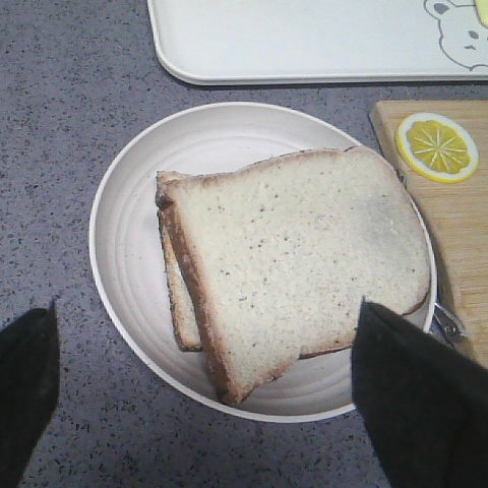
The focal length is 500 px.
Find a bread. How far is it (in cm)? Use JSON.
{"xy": [283, 241], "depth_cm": 25.8}
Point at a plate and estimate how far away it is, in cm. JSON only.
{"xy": [216, 137], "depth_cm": 33.6}
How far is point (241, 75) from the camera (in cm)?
36.6
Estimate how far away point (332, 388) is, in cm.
26.2
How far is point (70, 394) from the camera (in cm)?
25.1
